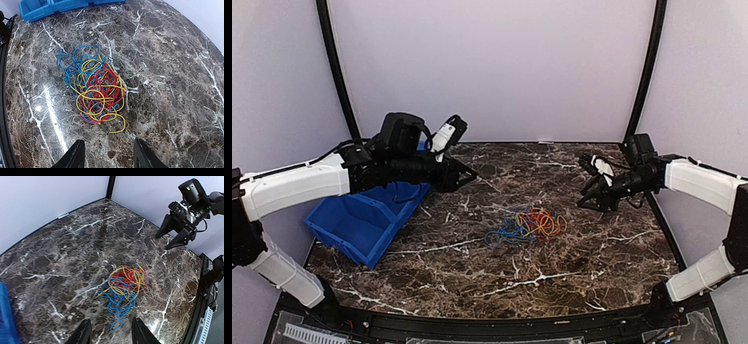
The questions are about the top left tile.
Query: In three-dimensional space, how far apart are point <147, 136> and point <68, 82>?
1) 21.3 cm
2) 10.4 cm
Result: 1)
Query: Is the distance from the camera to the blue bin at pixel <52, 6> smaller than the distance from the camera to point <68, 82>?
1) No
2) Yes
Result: 1)
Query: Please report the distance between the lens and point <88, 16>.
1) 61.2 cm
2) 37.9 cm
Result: 2)
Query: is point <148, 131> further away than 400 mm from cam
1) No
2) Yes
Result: 1)
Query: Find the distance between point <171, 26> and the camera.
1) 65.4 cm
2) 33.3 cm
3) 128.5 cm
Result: 2)
